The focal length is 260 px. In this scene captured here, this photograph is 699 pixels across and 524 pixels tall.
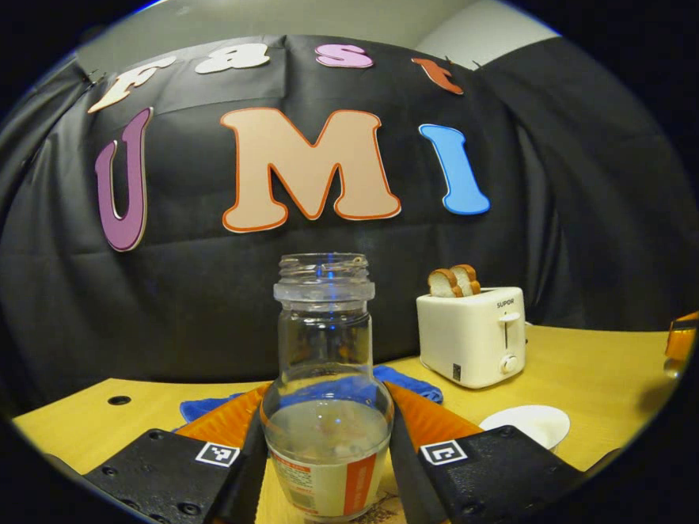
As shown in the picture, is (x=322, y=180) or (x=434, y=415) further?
(x=322, y=180)

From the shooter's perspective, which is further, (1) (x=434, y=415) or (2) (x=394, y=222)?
(2) (x=394, y=222)

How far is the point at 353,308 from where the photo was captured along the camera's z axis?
0.300 feet

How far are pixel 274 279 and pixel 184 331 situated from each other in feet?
0.689

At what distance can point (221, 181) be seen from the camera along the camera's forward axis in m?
0.390

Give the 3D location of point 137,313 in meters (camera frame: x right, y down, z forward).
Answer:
(-0.401, 0.107, 0.347)

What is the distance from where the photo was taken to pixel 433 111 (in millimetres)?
557

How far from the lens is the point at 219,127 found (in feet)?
1.295

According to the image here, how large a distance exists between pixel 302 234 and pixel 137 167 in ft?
1.055

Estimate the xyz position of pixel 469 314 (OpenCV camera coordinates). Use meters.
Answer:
(0.168, 0.080, 0.317)

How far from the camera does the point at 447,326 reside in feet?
1.199

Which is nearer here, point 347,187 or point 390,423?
point 390,423

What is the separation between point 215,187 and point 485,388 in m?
0.586

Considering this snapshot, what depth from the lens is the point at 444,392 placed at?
32.6cm

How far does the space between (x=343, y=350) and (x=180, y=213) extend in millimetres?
433

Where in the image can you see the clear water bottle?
[325,394]

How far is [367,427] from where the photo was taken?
0.257 feet

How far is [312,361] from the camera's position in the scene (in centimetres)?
8.7
